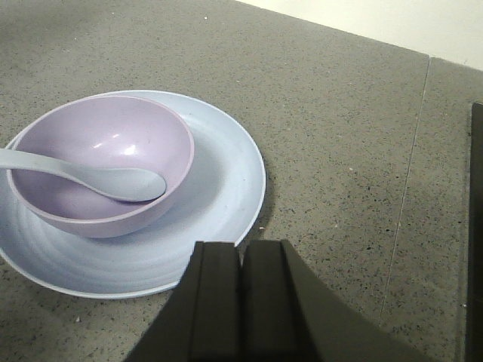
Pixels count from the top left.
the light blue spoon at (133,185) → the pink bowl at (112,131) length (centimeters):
5.6
